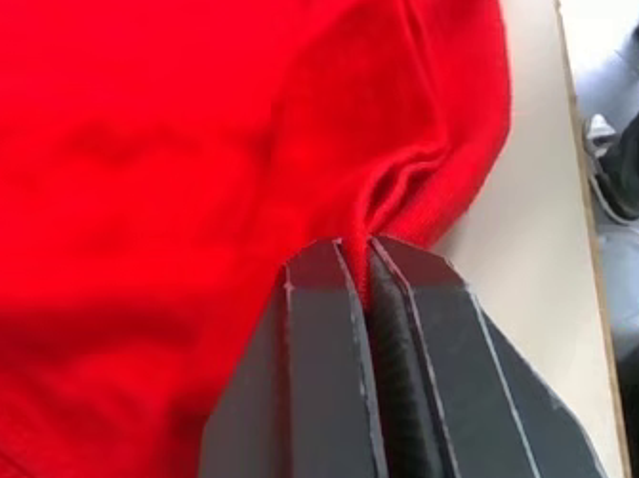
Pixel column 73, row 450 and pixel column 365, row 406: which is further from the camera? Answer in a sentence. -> Of pixel column 73, row 450 and pixel column 365, row 406, the one farther from the camera is pixel column 73, row 450.
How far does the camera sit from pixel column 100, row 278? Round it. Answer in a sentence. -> Pixel column 100, row 278 lies at roughly 13 cm from the camera.
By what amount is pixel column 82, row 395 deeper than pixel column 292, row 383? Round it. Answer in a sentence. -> Depth-wise, pixel column 82, row 395 exceeds pixel column 292, row 383 by 5 cm.
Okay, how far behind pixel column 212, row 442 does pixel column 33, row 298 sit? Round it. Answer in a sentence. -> Relative to the camera, pixel column 33, row 298 is deeper than pixel column 212, row 442 by 6 cm.
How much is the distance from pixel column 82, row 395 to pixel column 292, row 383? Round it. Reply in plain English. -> Straight-line distance, pixel column 82, row 395 to pixel column 292, row 383: 6 cm.
